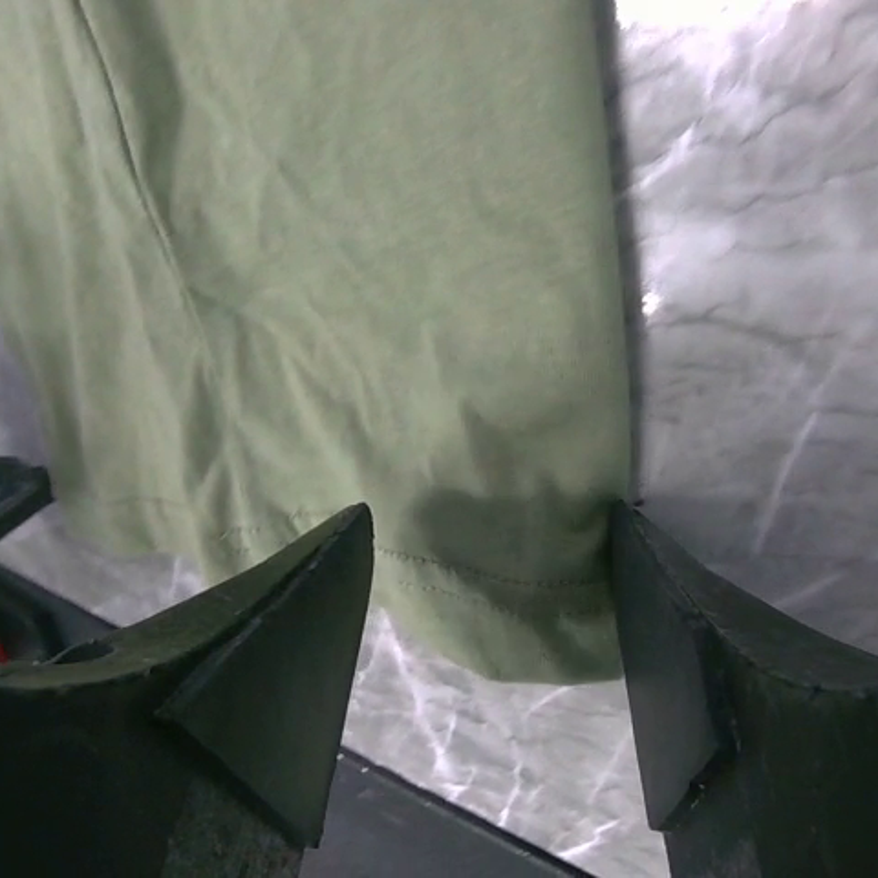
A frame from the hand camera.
<question>you're the gripper. is the cloth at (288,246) less than 4 cm from your fingertips?</question>
<answer>no</answer>
